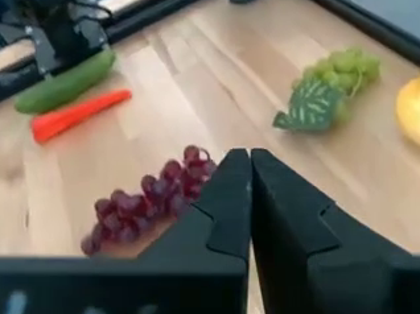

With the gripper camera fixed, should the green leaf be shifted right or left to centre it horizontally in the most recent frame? left
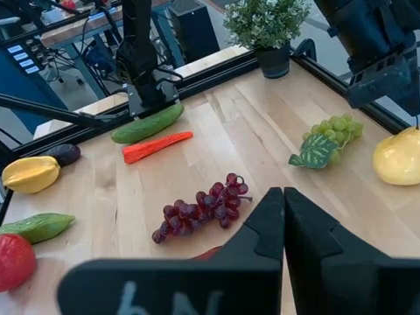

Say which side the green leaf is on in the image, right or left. right
